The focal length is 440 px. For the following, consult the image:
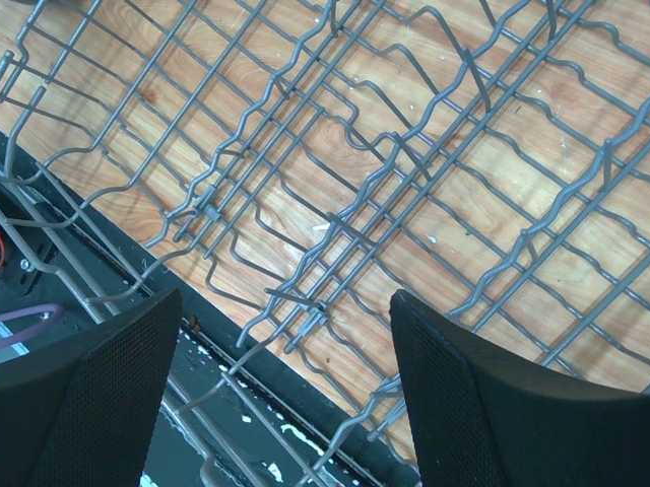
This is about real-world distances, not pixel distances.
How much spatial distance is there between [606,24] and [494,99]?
2.96 inches

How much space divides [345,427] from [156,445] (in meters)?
0.167

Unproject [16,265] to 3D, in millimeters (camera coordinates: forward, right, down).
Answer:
(407, -300, 21)

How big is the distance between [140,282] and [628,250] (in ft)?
1.172

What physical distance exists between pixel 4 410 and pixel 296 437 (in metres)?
0.293

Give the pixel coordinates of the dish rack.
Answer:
(382, 152)

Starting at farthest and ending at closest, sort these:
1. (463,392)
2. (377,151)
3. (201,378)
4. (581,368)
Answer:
1. (201,378)
2. (377,151)
3. (581,368)
4. (463,392)

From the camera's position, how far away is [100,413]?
0.292 ft

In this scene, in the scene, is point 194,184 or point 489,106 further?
point 194,184

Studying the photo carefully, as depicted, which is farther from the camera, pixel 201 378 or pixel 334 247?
pixel 201 378

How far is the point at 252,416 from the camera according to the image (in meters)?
0.336

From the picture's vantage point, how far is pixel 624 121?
0.279 m

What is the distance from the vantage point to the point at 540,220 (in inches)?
11.05

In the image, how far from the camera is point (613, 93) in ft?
0.924

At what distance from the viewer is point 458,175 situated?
1.000ft

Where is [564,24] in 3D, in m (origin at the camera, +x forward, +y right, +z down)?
(0.287, 0.154, -0.141)

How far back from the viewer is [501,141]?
0.298 m

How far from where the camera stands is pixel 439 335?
4.03 inches
